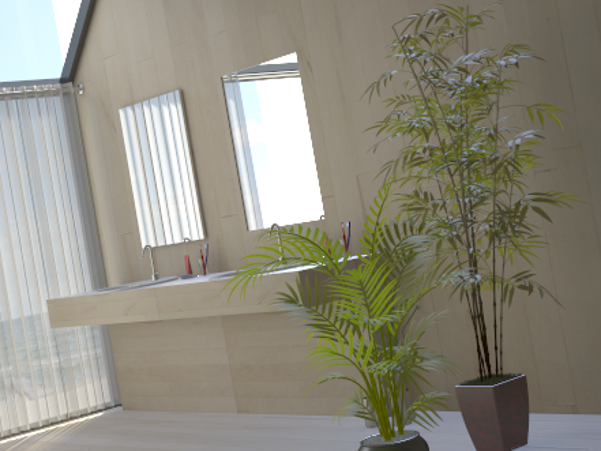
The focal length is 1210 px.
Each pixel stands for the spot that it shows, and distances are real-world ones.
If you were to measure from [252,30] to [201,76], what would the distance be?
1.78 feet

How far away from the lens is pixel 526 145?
4915 millimetres

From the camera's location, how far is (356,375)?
593 centimetres

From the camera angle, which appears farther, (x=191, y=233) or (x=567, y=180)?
(x=191, y=233)

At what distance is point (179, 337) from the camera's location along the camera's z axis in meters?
7.06

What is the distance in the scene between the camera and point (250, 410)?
663 cm

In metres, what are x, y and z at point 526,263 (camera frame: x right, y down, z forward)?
(0.97, 0.16, 5.20)

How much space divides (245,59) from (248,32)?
15cm

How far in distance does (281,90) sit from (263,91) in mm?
147

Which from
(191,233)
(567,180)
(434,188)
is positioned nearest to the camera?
(567,180)

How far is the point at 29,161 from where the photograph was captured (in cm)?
753

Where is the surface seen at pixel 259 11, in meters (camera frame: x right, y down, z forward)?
(-0.22, -1.13, 6.31)

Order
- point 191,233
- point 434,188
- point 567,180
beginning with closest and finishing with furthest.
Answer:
point 567,180, point 434,188, point 191,233

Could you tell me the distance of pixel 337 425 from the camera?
5821 millimetres

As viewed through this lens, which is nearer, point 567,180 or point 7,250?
point 567,180

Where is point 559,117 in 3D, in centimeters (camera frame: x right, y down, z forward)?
(107, -45, 496)

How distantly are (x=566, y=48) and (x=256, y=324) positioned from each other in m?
2.42

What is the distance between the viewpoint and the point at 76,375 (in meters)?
7.57

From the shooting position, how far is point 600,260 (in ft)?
16.1

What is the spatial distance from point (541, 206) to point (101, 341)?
3.53 metres

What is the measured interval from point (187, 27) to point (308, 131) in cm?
114

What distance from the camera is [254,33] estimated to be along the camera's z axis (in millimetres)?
6367

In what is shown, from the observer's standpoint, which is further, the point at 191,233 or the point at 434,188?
the point at 191,233
